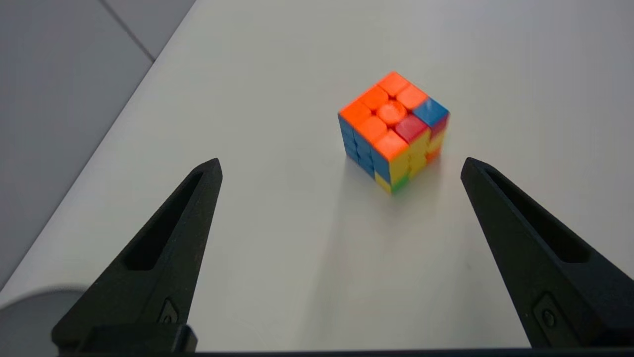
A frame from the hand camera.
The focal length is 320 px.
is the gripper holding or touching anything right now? no, it's open and not holding anything.
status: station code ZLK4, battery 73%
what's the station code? the station code is ZLK4.
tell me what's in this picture a scrambled puzzle cube with orange, blue, yellow, red and green squares sits on a plain pale surface, with dark gripper fingers on either side of the view.
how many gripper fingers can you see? two of them
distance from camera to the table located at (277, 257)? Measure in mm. approx. 255 mm
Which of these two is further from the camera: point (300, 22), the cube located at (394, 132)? point (300, 22)
